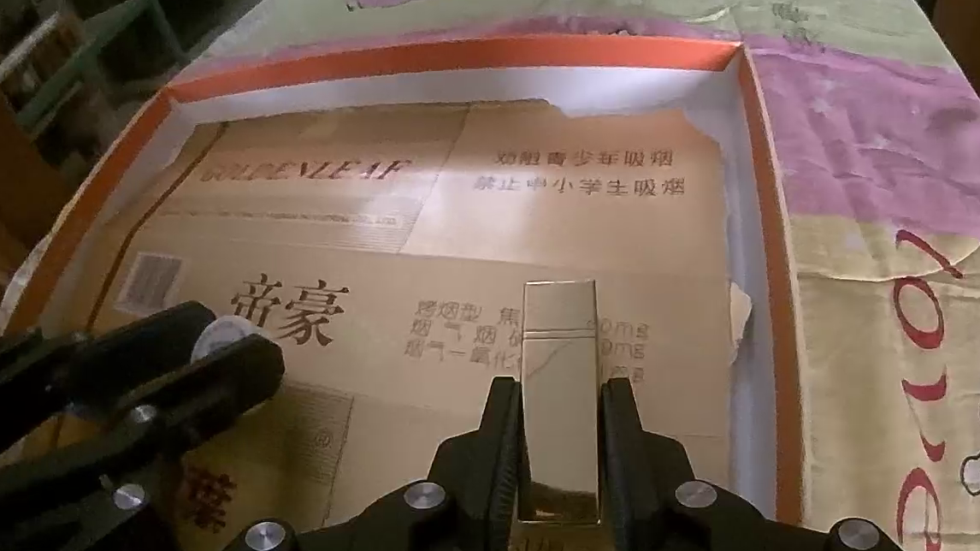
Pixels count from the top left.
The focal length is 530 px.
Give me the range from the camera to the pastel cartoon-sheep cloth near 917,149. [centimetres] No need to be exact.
Around 19 centimetres.
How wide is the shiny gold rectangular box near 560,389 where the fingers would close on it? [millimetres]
Approximately 16 millimetres.
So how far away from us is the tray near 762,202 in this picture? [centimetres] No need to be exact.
It's roughly 14 centimetres from the lens.
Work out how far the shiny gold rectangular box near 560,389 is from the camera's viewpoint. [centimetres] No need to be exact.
11 centimetres or so.
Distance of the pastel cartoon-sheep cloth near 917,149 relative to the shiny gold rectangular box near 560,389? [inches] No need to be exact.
Close to 7 inches.
